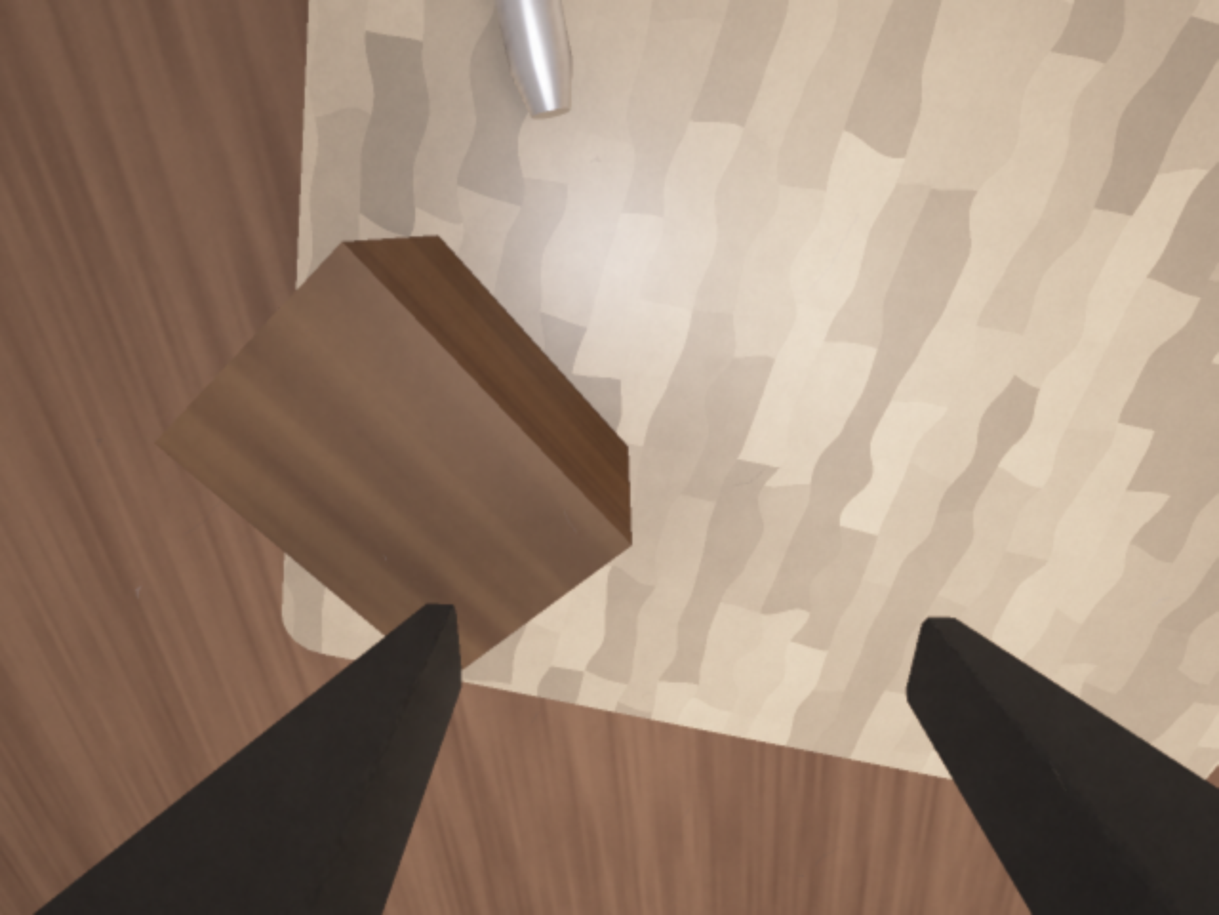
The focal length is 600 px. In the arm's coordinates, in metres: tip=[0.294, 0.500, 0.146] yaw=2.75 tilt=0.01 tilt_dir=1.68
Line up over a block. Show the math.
Block: at (412, 447)
Where the gripper would land: (661, 496)
Offset right in the picture ≈ -0.039 m
Offset up in the picture ≈ 0.027 m
Picture right, in the arm's axes = (cos(yaw), sin(yaw)) = (cos(2.75), sin(2.75)) = (-0.924, 0.382)
Picture up, in the arm's axes = (-sin(yaw), cos(yaw)) = (-0.382, -0.924)
Move = offset right × picture right + offset up × picture up = -0.039 × (-0.924, 0.382) + 0.027 × (-0.382, -0.924) = (0.026, -0.040) m
New position = tip + move = (0.294, 0.500) + (0.026, -0.040) = (0.320, 0.460) m
Distance to move = √(0.026² + (-0.040)²) = 0.048 m
Lined up before moving (within 0.02 m)? 0.048 ≥ 0.02, so no
